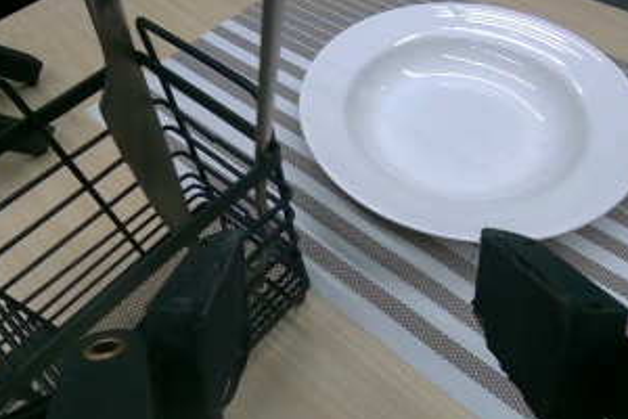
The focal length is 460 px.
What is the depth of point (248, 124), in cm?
14.7
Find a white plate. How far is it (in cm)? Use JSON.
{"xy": [474, 122], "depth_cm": 30.7}
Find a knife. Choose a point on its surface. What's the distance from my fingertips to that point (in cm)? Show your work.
Where the fingertips would meet: pixel (357, 265), depth ≈ 11.2 cm
Knife: pixel (126, 101), depth ≈ 17.1 cm
Forward = object depth - fingertip depth = 17.1 - 11.2 = 5.9 cm
Right of the fingertips ≈ -8.2 cm
Down from the fingertips ≈ -5.7 cm
Distance = √(forward² + right² + down²) = √(5.9² + (-8.2)² + (-5.7)²) = 11.6 cm
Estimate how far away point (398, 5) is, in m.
0.40
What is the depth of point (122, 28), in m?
0.16
